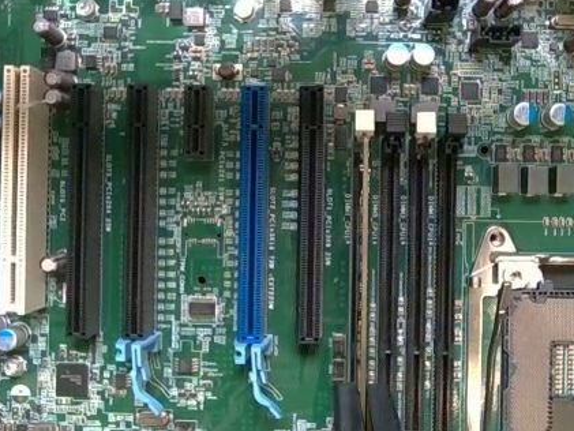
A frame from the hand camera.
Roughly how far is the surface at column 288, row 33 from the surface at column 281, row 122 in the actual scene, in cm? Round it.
3

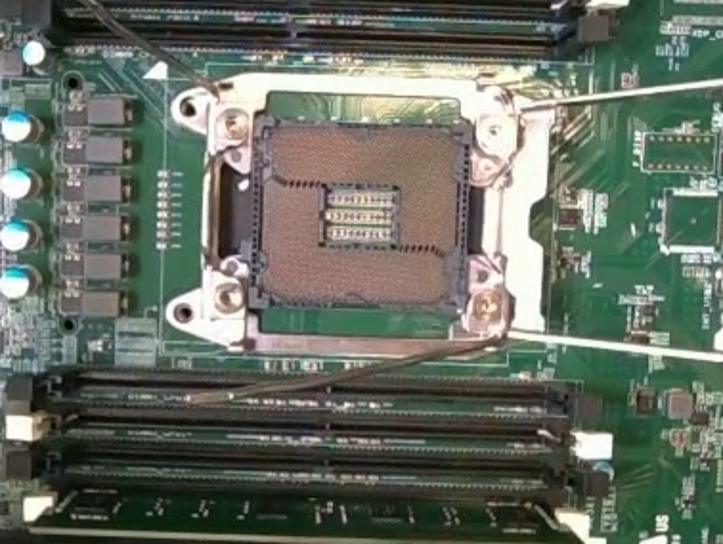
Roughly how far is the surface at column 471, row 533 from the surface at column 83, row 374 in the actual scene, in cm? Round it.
11

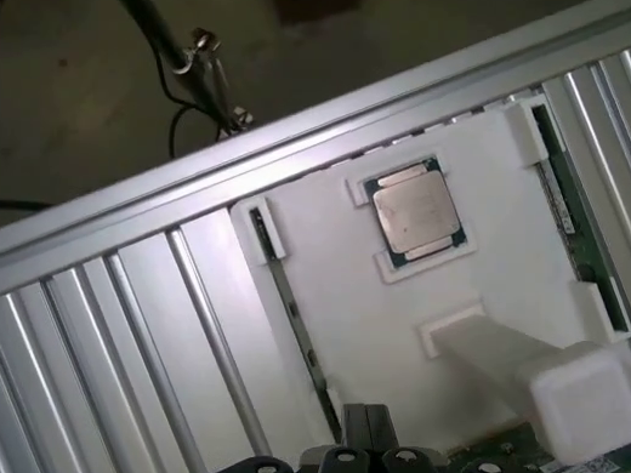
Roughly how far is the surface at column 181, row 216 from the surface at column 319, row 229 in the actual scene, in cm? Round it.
8

